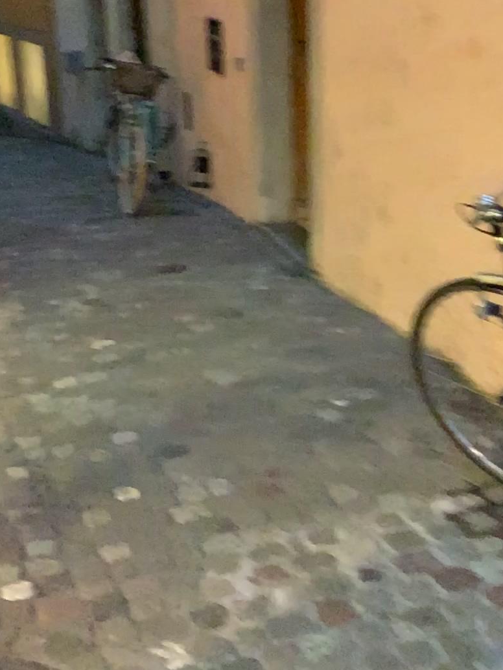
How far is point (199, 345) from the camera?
4.22m

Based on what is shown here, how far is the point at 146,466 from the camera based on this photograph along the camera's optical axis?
10.3 ft

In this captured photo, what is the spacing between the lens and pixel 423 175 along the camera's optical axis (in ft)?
12.7

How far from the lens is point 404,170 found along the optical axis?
407 cm

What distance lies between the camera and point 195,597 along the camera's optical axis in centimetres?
246

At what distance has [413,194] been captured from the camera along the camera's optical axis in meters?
3.99

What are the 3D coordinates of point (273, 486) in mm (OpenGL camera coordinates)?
(62, -428, -2976)

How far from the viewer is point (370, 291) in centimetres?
462

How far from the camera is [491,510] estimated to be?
9.07 feet

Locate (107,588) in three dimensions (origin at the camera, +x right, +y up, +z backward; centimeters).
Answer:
(-34, -60, -251)

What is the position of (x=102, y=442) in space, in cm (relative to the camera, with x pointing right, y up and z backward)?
(-48, -34, -333)

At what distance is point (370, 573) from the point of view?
252 cm

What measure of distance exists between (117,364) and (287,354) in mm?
666
